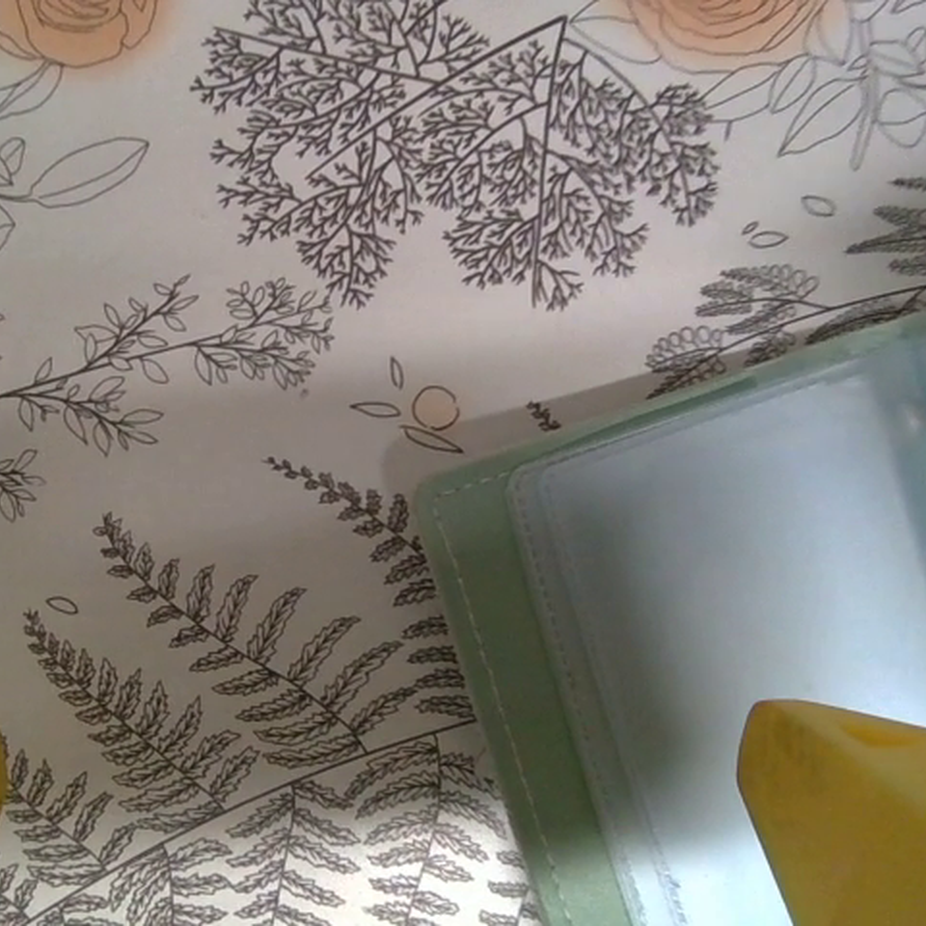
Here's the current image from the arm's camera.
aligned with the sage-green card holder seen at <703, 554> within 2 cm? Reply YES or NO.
NO.
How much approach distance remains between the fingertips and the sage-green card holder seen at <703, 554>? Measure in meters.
0.030
